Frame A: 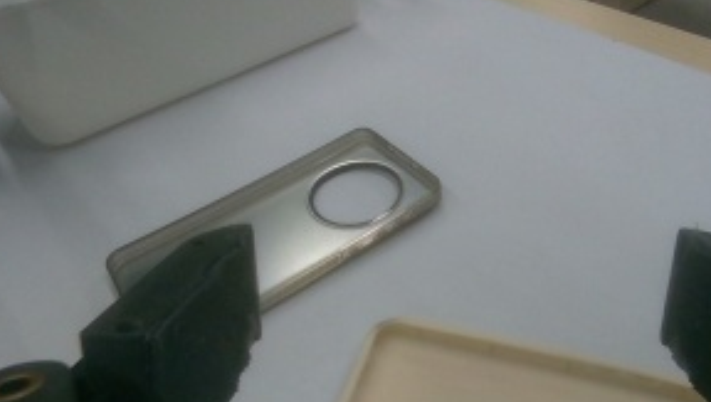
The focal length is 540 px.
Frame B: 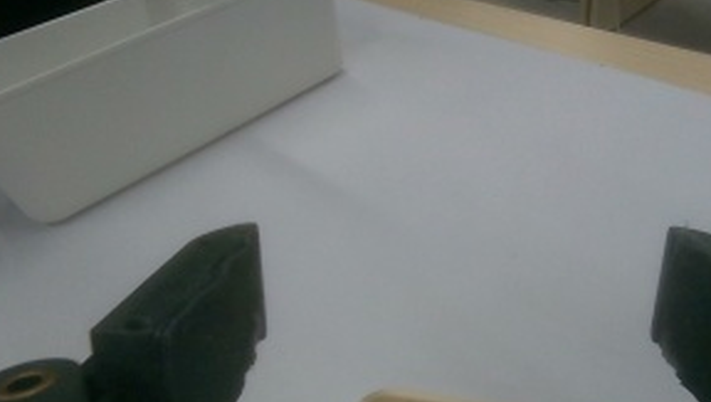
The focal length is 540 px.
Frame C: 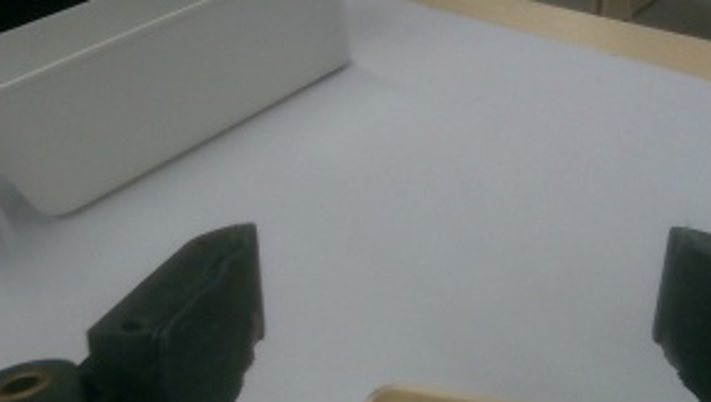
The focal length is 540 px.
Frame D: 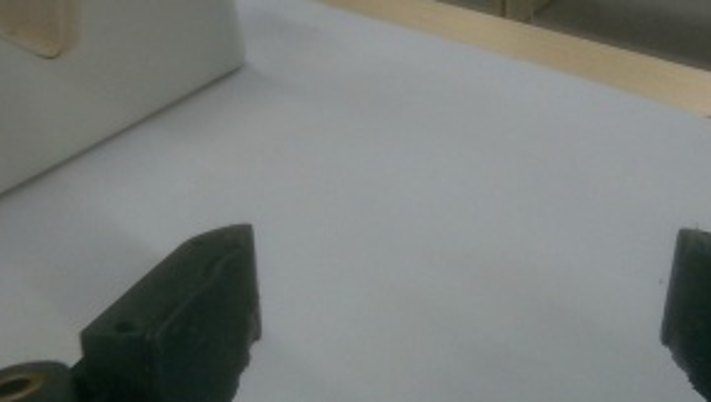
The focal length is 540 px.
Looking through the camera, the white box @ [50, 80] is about 343 mm away.
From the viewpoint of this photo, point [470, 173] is 314 mm away.
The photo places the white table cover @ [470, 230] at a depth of 281 mm.
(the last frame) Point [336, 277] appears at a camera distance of 270 mm.
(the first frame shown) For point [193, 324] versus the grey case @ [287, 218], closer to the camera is point [193, 324].
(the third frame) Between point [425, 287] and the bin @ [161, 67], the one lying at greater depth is the bin @ [161, 67].
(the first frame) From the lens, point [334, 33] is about 457 mm away.
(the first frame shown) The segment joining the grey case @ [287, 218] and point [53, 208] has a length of 142 mm.
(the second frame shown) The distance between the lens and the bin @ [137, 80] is 365 mm.
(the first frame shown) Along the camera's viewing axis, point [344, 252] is 277 mm out.
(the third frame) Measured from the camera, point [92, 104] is 352 mm away.
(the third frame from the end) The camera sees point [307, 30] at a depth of 430 mm.
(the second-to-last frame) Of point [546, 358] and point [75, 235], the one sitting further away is point [75, 235].
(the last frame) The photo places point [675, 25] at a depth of 1821 mm.
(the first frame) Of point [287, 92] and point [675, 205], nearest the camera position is point [675, 205].
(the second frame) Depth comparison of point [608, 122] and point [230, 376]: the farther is point [608, 122].
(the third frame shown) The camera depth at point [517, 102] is 375 mm.
